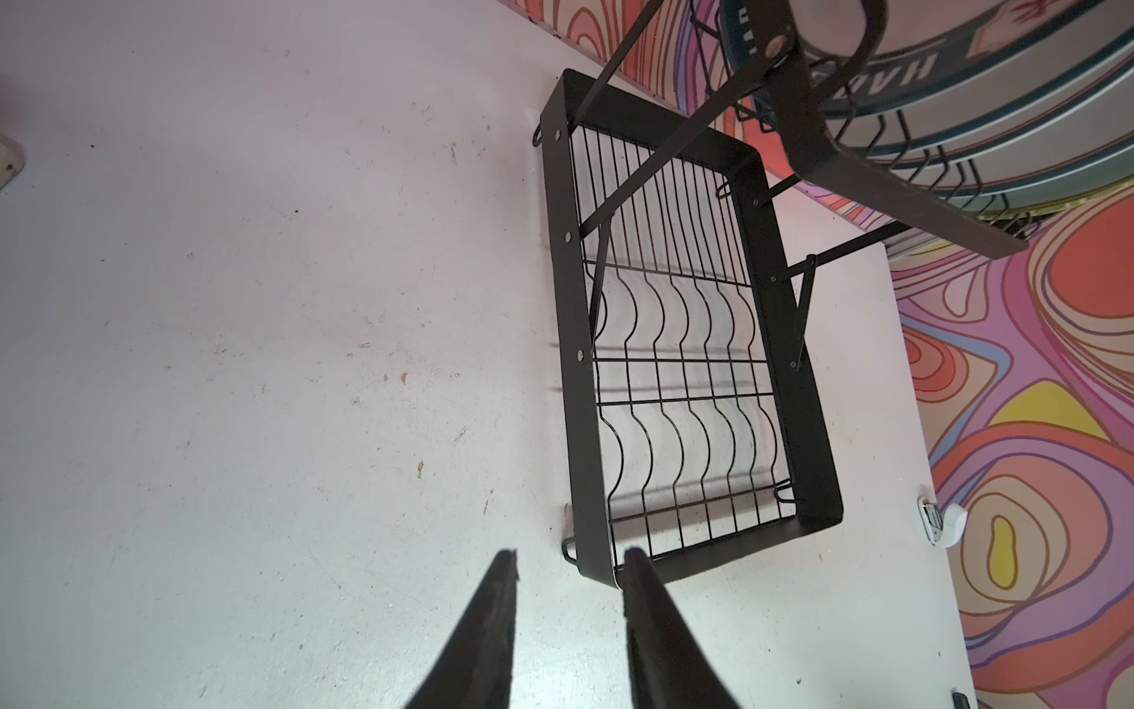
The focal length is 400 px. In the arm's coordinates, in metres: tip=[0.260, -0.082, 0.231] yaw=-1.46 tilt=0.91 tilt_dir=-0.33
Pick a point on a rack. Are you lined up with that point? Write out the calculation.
Rack: at (699, 446)
Spot straight below the gripper: (415, 523)
Offset right in the image ≈ 0.259 m
Offset up in the image ≈ 0.059 m
Image right, in the arm's axes = (cos(yaw), sin(yaw)) = (cos(-1.46), sin(-1.46)) = (0.111, -0.994)
Image up, in the arm's axes = (-sin(yaw), cos(yaw)) = (0.994, 0.111)
Move = offset right · image right + offset up · image up = 0.259 · (0.111, -0.994) + 0.059 · (0.994, 0.111) = (0.087, -0.251) m
Goal = tip + move = (0.260, -0.082) + (0.087, -0.251) = (0.347, -0.333) m
Length of the move = √(0.087² + (-0.251)²) = 0.266 m
Lined up (within 0.02 m)? 0.266 ≥ 0.02, so no
